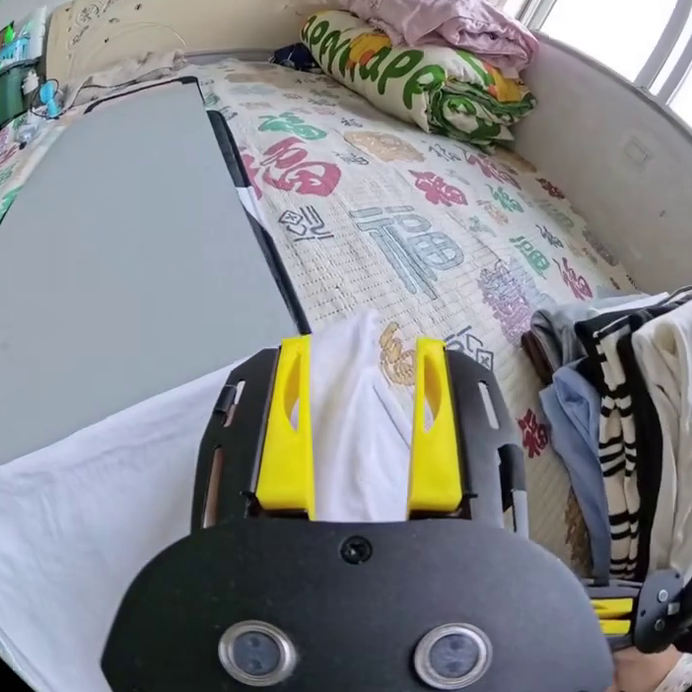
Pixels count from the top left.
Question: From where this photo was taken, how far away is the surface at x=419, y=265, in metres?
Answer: 0.507 metres

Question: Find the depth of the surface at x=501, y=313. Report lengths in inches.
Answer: 19.7 inches

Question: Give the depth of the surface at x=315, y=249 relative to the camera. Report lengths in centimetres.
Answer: 46.0 centimetres

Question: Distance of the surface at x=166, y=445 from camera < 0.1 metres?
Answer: No

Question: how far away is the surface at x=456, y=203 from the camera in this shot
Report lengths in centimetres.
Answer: 69.3 centimetres

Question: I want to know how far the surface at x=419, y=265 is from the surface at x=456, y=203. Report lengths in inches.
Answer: 14.1 inches

